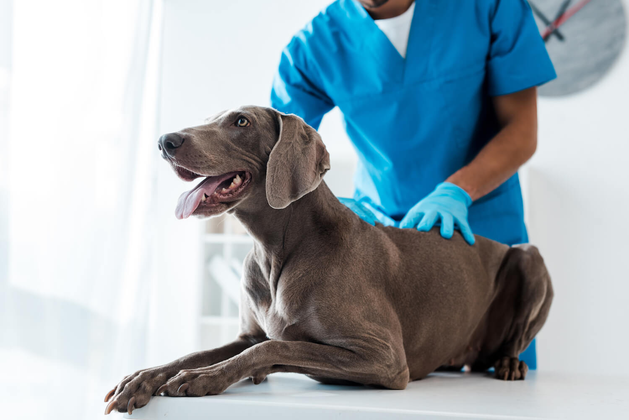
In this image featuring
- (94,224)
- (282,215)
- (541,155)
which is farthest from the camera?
(541,155)

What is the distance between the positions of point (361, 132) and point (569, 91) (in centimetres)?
233

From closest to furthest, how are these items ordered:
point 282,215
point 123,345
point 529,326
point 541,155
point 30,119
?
point 282,215, point 529,326, point 30,119, point 123,345, point 541,155

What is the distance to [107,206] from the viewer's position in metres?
2.61

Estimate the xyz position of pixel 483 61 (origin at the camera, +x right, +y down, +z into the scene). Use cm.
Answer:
(52, -46, 165)

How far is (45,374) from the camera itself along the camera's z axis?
1941mm

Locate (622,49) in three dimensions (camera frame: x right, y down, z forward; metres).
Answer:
(1.94, -1.01, 3.36)

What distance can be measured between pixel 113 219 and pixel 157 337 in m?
1.72

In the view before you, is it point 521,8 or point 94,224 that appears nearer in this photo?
point 521,8

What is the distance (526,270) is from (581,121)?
7.94 feet

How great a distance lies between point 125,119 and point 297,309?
6.77 feet

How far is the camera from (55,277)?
206 centimetres

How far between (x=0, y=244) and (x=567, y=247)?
10.3 feet

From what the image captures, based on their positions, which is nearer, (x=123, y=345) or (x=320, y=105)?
(x=320, y=105)

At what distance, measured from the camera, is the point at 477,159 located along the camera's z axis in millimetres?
1610

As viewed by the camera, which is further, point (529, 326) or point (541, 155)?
point (541, 155)

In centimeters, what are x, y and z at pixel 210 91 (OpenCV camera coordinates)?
(-82, -93, 419)

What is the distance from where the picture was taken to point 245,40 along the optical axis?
415 centimetres

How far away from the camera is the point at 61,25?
204 cm

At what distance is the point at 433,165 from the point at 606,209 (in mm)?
2196

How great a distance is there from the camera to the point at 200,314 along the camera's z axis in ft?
11.7

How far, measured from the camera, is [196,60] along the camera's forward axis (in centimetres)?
422

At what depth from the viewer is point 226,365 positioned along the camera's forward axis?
0.89 metres
